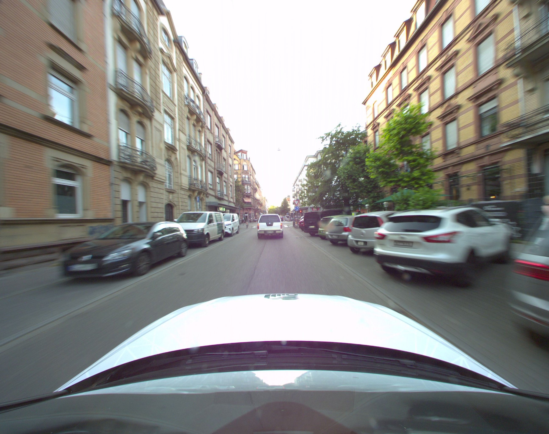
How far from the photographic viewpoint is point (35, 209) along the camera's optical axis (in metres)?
6.51

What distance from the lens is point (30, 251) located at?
6.34 meters

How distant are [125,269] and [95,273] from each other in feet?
1.95

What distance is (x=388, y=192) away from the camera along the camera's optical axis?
22498 mm

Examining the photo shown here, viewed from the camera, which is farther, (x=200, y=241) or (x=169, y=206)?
(x=169, y=206)

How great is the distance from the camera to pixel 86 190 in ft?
27.4

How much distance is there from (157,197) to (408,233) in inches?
545

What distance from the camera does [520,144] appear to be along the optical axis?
962cm

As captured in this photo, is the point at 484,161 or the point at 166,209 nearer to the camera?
the point at 484,161

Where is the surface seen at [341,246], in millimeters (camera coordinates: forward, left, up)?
(9908, -3051, -1455)

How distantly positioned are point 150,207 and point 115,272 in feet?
28.8

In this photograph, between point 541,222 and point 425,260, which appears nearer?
point 541,222

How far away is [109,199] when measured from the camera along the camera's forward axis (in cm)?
947

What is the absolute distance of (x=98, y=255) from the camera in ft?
16.1

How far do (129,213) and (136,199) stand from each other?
2.38 m

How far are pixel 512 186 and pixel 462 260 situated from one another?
1118 centimetres

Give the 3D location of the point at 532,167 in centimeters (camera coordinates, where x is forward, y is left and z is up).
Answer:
(951, -1178, 220)

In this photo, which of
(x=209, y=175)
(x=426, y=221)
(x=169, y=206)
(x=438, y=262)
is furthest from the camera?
(x=209, y=175)

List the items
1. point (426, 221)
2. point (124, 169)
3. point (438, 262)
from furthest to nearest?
point (124, 169) > point (426, 221) > point (438, 262)

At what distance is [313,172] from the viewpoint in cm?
2796

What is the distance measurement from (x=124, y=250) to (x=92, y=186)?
562cm

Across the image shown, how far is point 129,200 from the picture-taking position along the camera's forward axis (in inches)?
437

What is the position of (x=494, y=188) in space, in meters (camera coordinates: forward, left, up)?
(13.85, -14.60, 1.81)
